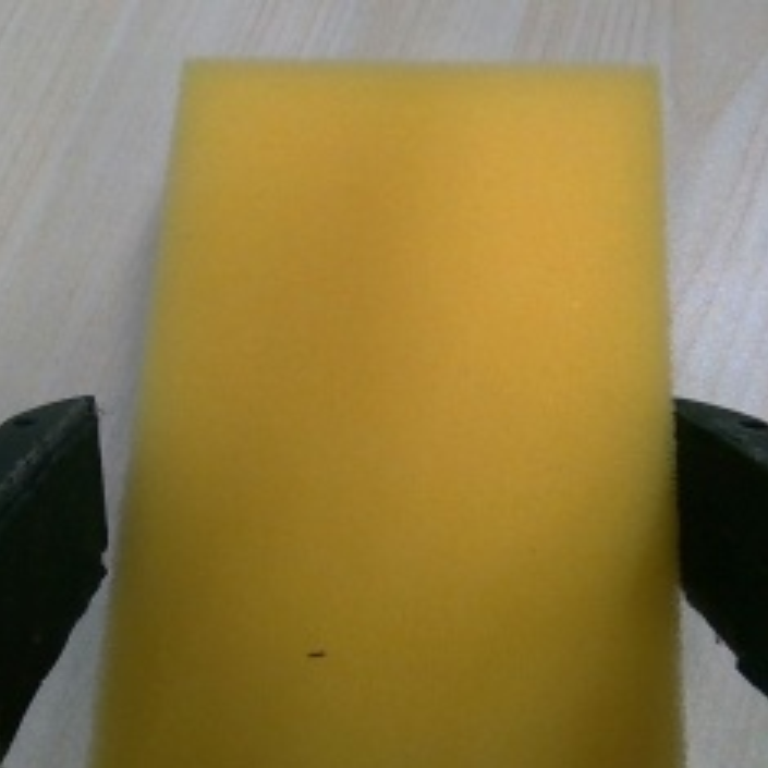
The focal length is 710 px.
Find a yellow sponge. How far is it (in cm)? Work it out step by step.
Location: (393, 599)
Endpoints: (138, 423), (668, 423)
Apparent size = 668 - 138 = 530 px
Real size: about 6.5 cm
Depth = focal length * real size / apparent size = 710 * 6.5 / 530 = 8.7 cm
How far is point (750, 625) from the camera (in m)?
0.078
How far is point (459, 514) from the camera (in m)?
0.088
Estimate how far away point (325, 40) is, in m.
0.145
